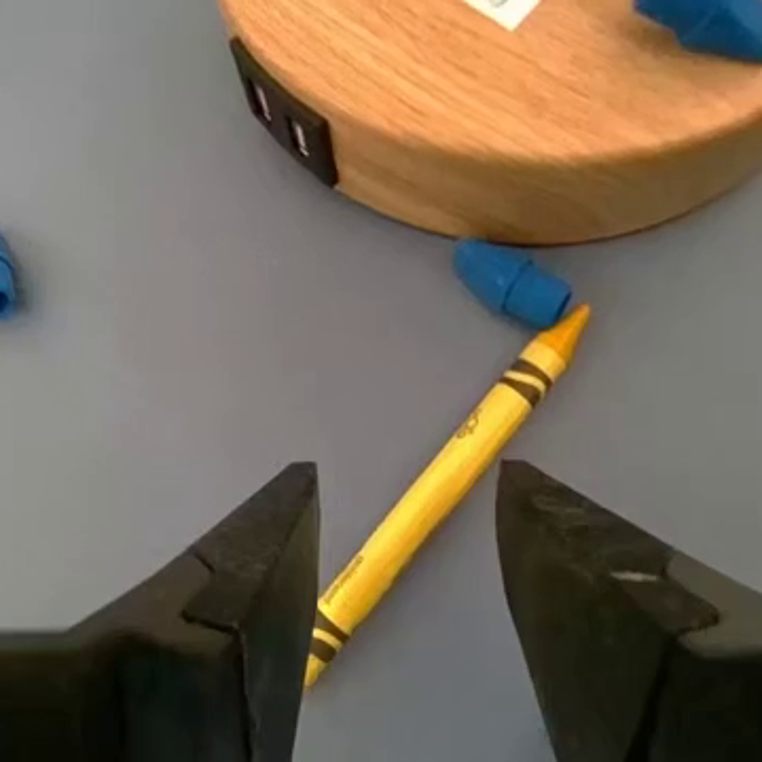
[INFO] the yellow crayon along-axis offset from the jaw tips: 25 millimetres
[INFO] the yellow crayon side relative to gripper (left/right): right
